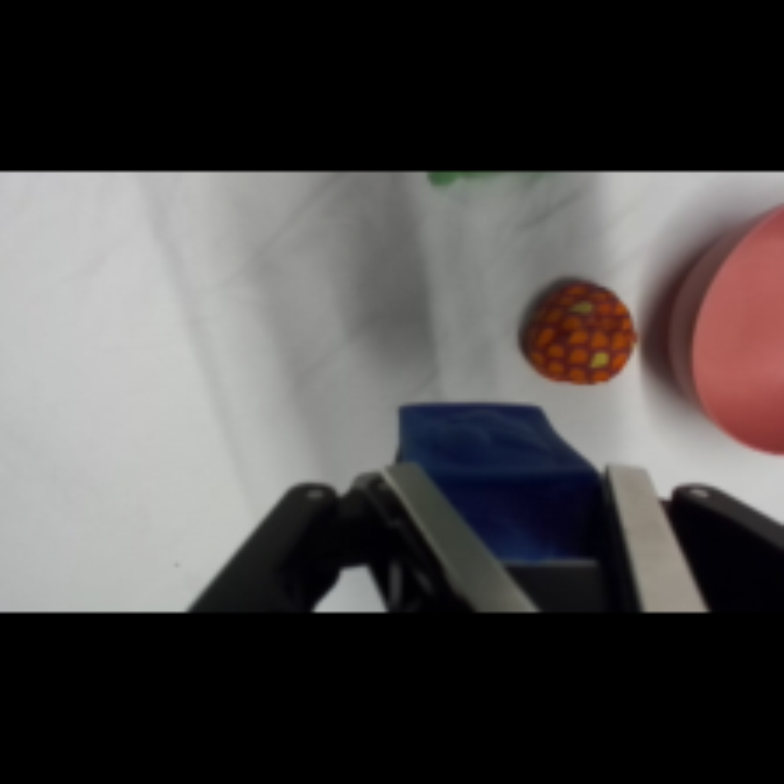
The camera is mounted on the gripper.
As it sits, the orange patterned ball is 2.2in tall.
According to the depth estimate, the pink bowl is 12.9in from the camera.
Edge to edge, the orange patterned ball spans 2.6in.
